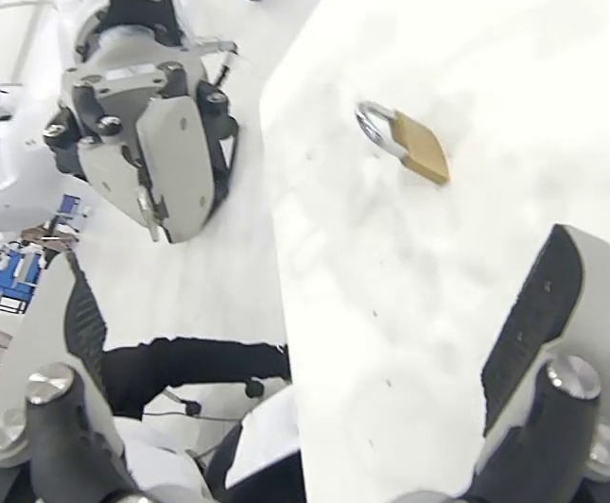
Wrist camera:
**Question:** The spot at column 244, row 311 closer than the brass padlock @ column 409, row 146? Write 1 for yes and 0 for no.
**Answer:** 0

